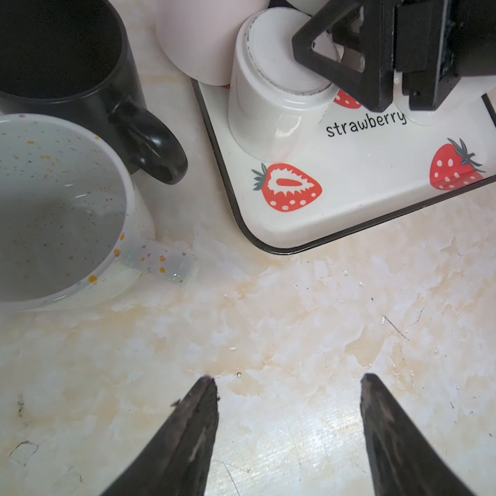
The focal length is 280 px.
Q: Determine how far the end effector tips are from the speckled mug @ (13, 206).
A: The speckled mug @ (13, 206) is located 199 millimetres from the end effector's fingertips.
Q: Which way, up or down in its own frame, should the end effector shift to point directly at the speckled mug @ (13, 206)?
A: For pointing at the speckled mug @ (13, 206), the required vertical shift in the gripper's own frame is up.
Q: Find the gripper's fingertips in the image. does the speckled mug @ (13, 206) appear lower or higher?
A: In the image, the speckled mug @ (13, 206) appears higher than the gripper's fingertips.
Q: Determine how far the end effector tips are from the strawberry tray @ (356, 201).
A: The strawberry tray @ (356, 201) is located 223 millimetres from the end effector's fingertips.
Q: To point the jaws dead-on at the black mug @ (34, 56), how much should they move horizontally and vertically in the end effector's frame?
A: In the gripper frame, pointing the fingers straight at the black mug @ (34, 56) calls for a shift of 160 millimetres left and 105 millimetres up.
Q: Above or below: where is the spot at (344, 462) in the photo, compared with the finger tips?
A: The spot at (344, 462) appears below the finger tips in the photo.
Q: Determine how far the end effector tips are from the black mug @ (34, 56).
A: The black mug @ (34, 56) is located 242 millimetres from the end effector's fingertips.
